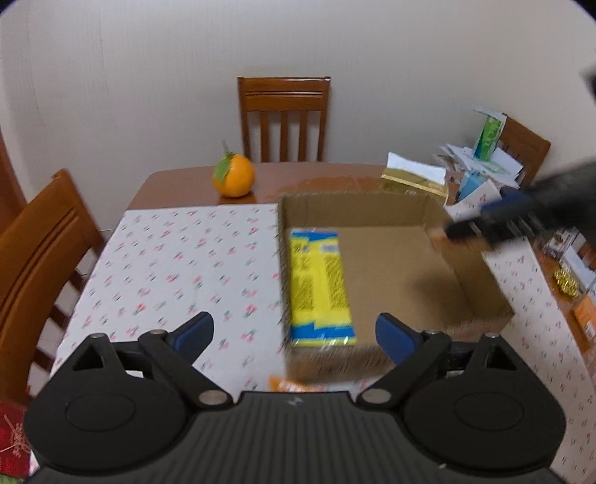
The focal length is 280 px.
Prompt: I need to know which is nearer the camera, point (315, 60) or point (177, 225).
Response: point (177, 225)

Prompt: I need to know which is nearer the camera, point (467, 134) or point (444, 44).
Response: point (444, 44)

Prompt: I need to know which is nearer the camera, point (306, 67) or point (225, 264).
Response: point (225, 264)

Prompt: How far into the scene is point (384, 105), counting from the camera?
Response: 112.6 cm

Prompt: Distance from point (384, 105) to point (315, 60)?
Response: 38.6 cm

Prompt: Compute the norm of the vector from point (306, 67) to point (467, 134).
Response: 93.8 cm

